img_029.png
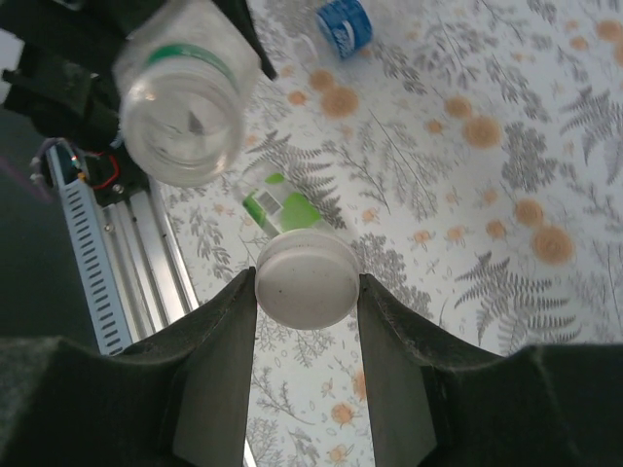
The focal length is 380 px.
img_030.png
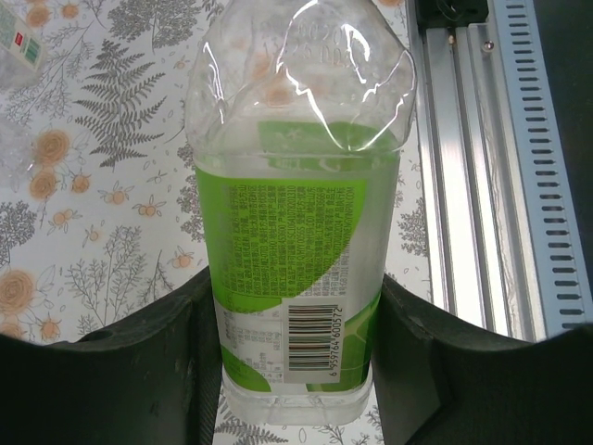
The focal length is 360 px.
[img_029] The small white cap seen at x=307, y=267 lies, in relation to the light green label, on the right side of it in the image.
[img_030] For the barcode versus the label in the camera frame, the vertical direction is down.
